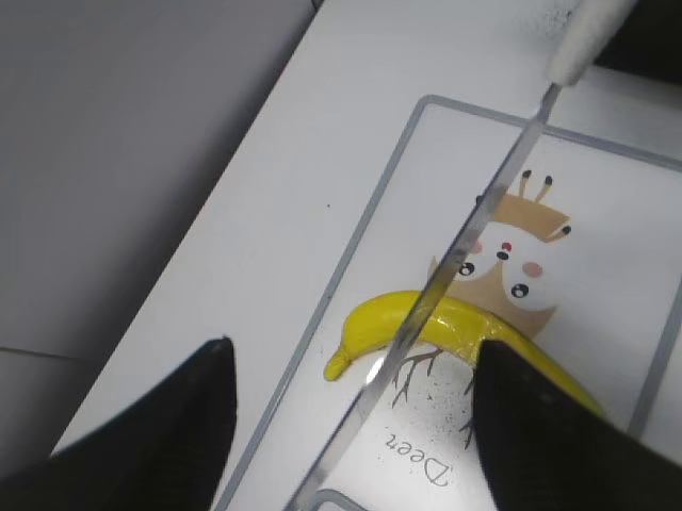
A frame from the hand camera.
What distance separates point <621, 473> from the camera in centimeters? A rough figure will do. Approx. 7 centimeters
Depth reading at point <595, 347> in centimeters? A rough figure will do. Approx. 34 centimeters
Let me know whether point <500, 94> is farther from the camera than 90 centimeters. No
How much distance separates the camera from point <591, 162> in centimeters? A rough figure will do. Approx. 38 centimeters
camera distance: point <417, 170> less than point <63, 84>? No
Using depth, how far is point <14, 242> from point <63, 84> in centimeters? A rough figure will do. Approx. 11 centimeters
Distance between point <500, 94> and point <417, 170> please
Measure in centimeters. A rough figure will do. Approx. 9 centimeters
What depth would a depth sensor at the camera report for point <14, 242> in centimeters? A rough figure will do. Approx. 37 centimeters
